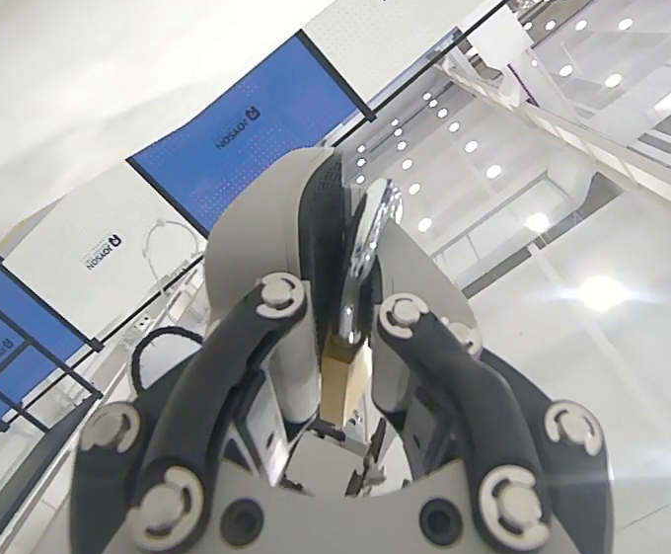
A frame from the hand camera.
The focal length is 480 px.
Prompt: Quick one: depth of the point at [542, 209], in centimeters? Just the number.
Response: 905.2

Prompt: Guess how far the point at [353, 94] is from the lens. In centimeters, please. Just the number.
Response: 309.9

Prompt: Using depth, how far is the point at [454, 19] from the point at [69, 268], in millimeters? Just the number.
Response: 4037

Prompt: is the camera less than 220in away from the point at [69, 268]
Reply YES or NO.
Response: YES

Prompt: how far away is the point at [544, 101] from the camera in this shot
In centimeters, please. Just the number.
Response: 915.6

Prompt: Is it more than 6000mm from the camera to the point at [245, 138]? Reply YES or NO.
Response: NO

